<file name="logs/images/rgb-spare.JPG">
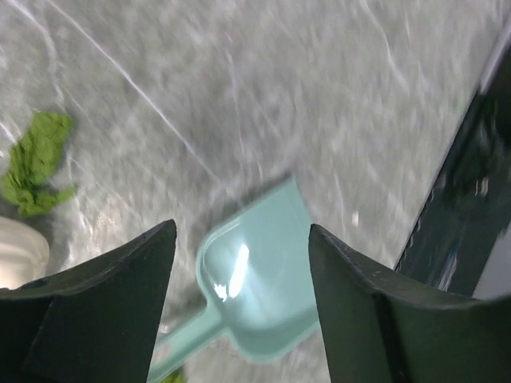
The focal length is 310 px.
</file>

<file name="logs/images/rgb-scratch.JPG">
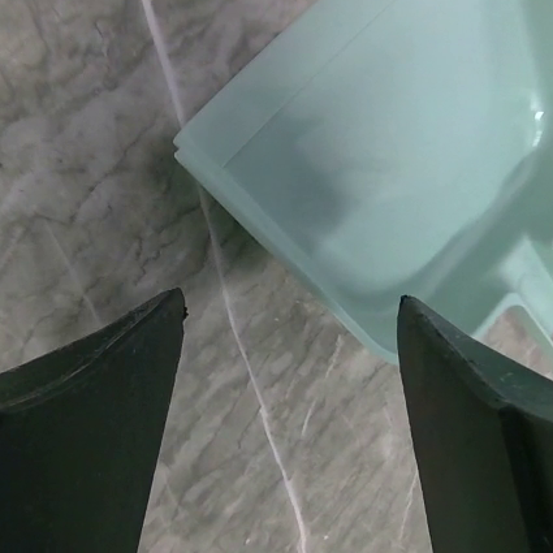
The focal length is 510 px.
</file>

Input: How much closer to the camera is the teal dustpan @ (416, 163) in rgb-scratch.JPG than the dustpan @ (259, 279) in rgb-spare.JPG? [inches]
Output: 4.5 inches
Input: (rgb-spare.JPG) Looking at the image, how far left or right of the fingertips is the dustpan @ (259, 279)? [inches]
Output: 0.4 inches to the right
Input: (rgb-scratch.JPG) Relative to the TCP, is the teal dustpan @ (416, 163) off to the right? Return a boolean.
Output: true
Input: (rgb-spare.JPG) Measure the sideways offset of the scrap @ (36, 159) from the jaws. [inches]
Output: 6.5 inches to the left
